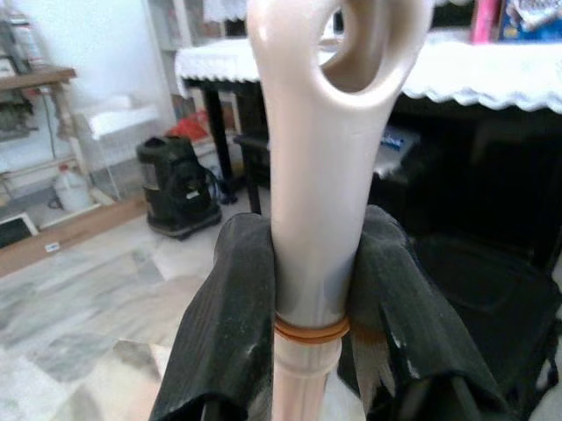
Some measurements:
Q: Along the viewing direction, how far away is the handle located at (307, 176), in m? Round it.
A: I'd say 0.07 m.
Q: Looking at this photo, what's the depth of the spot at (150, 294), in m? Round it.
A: It's 1.27 m away.
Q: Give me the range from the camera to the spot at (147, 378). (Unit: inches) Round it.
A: The camera is 39 in from the spot at (147, 378).
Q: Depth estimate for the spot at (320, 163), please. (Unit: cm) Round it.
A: Estimated at 7 cm.
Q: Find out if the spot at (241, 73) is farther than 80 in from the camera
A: no
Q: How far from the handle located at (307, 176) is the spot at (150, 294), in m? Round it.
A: Around 1.33 m.
